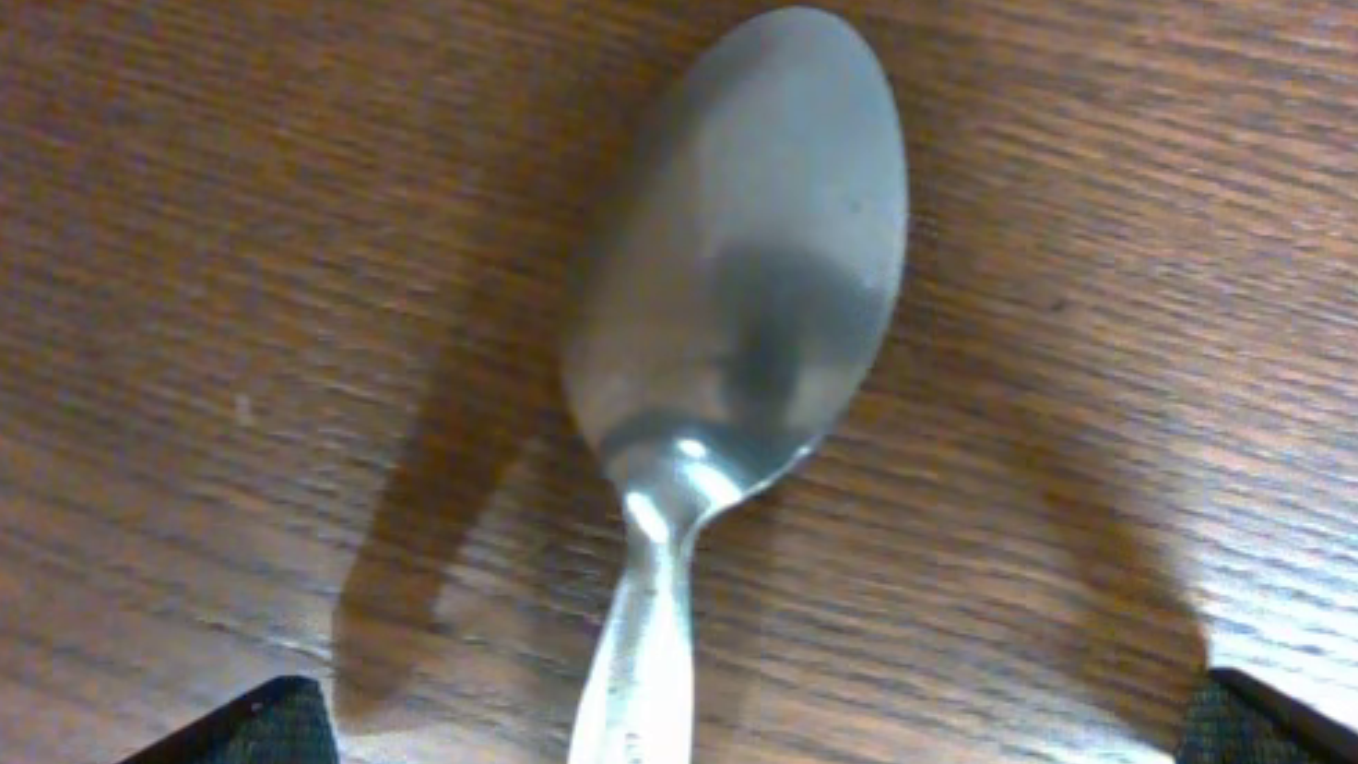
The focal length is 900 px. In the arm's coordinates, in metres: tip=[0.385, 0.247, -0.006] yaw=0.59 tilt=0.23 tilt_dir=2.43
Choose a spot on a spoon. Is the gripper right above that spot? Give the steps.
Spoon: pixel (739, 275)
Where the gripper would land: (757, 703)
Error right in the image ≈ -0.002 m
Error up in the image ≈ 0.048 m
Image right, in the arm's axes = (cos(yaw), sin(yaw)) = (cos(0.59), sin(0.59)) = (0.831, 0.556)
Image up, in the arm's axes = (-sin(yaw), cos(yaw)) = (-0.556, 0.831)
Move = error right × image right + error up × image up = -0.002 × (0.831, 0.556) + 0.048 × (-0.556, 0.831) = (-0.028, 0.039) m
New position = tip + move = (0.385, 0.247) + (-0.028, 0.039) = (0.357, 0.286) m
Distance to move = √((-0.028)² + 0.039²) = 0.048 m
Lined up (within 0.02 m)? 0.048 ≥ 0.02, so no
